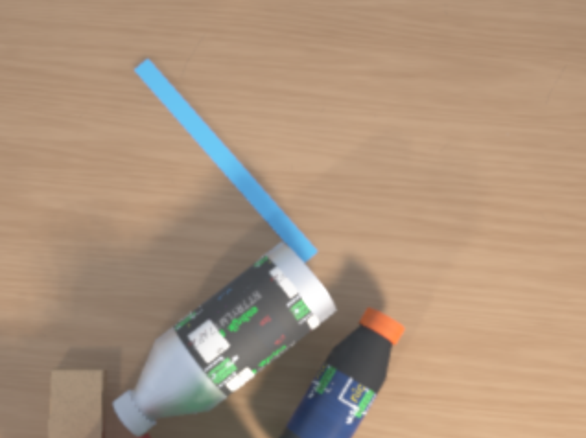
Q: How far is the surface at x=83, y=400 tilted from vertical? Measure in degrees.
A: 90 deg
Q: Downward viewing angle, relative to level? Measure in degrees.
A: 78 deg
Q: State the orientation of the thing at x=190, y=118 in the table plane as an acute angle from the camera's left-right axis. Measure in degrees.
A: 49 deg
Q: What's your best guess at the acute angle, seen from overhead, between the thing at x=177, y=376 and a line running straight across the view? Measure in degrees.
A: 39 deg
